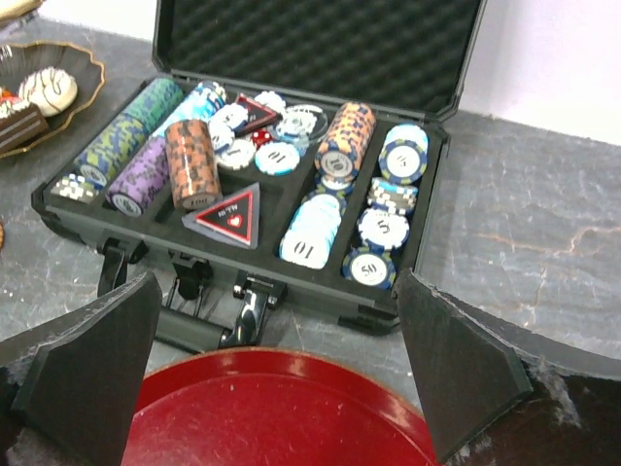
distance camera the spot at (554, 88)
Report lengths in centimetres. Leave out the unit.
47.6
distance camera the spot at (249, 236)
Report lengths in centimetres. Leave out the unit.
32.5
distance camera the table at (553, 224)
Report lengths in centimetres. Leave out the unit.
40.0
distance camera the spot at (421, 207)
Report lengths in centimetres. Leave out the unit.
34.6
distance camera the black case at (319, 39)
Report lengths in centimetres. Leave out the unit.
43.3
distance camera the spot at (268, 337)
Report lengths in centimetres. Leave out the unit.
32.5
